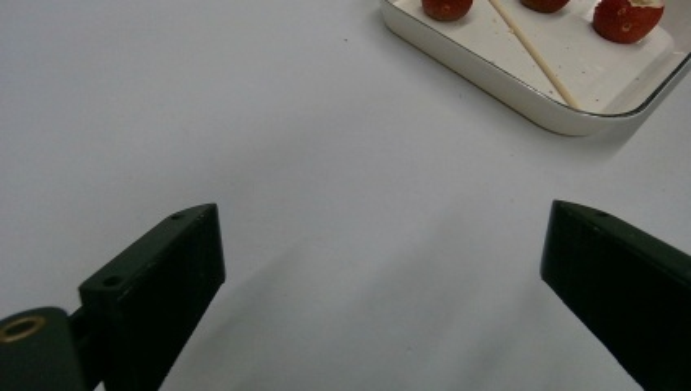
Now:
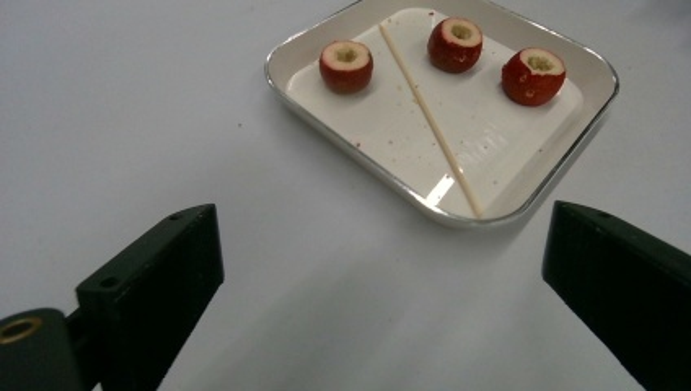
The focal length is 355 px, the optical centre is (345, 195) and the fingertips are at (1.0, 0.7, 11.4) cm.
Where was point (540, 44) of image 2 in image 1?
out of view
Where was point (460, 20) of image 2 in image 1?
out of view
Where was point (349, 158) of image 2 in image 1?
[455, 72]
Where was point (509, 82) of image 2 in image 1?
[603, 18]
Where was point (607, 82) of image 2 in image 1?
out of view
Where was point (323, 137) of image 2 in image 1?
[427, 55]
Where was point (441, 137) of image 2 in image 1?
[541, 61]
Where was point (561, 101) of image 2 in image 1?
[652, 43]
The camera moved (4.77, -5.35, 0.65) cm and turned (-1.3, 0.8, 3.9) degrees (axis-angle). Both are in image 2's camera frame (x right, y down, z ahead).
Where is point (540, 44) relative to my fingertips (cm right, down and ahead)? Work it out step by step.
Same point in image 1: out of view, so can't triangulate
Depth ≈ 21.4 cm
Right of the camera = (x − centre x) × depth ÷ focal length = (540 − 345) × 21.4 ÷ 355 = 11.8 cm
Down from the camera = (y − centre y) × depth ÷ focal length = (44 − 195) × 21.4 ÷ 355 = -9.1 cm
Offset = (right, down, depth) − fingertips = (11.8, -9.1, 21.4) − (1.0, 0.7, 11.4) = (10.8, -9.8, 10.0) cm
If I closed now, would that point be between the fingertips? no
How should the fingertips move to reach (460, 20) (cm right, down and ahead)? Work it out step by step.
Same point in image 1: out of view, so can't triangulate
Depth ≈ 20.5 cm
Right of the camera = (x − centre x) × depth ÷ focal length = (460 − 345) × 20.5 ÷ 355 = 6.6 cm
Down from the camera = (y − centre y) × depth ÷ focal length = (20 − 195) × 20.5 ÷ 355 = -10.1 cm
Offset = (right, down, depth) − fingertips = (6.6, -10.1, 20.5) − (1.0, 0.7, 11.4) = (5.6, -10.8, 9.1) cm
If I closed now, would that point be between the fingertips? no
